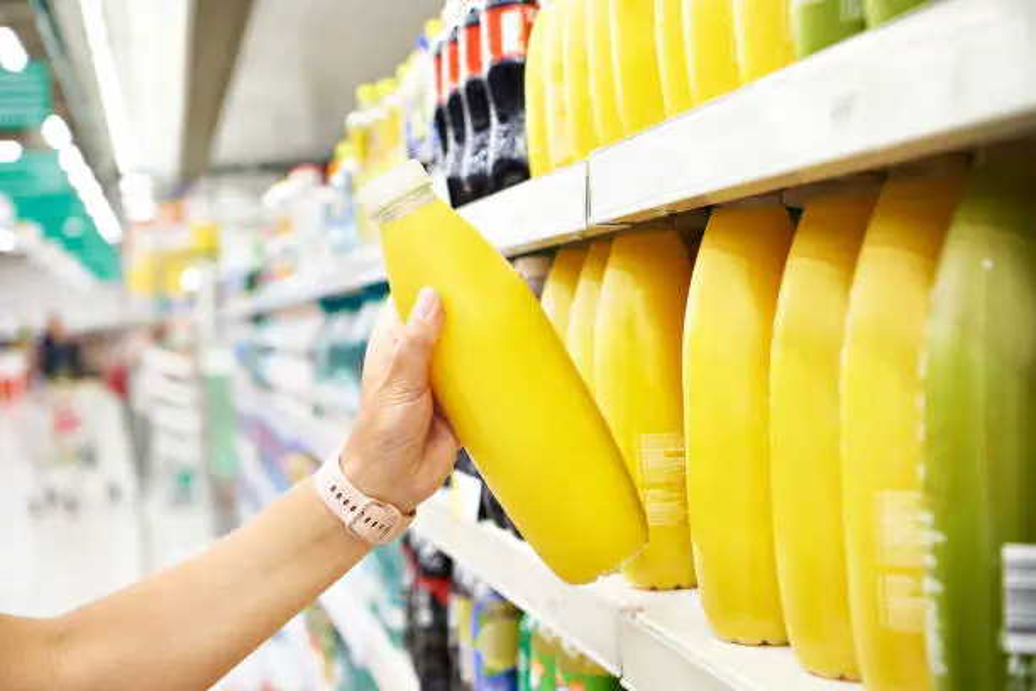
Estimate the camera's range to the plastic juice bottle near column 815, row 431. Reply in plain English. Its depth is about 81.2 centimeters.
Say which is more distant from the camera: the white bottle cap near column 393, row 187 or pixel column 943, row 493. Reply in plain English. I think the white bottle cap near column 393, row 187.
Find the depth of pixel column 737, row 464. Reply in plain English. The camera is 86.5 centimeters from pixel column 737, row 464.
How far does the camera sit from pixel column 865, row 556? Reply in plain English. Close to 76.8 centimeters.
does pixel column 896, row 361 sit further than 170 centimeters away from the lens
Write 1 for yes and 0 for no. 0
Calculate the distance from the white bottle cap near column 393, row 187 to pixel column 737, row 464. Reply in plain English. Around 24.4 centimeters.
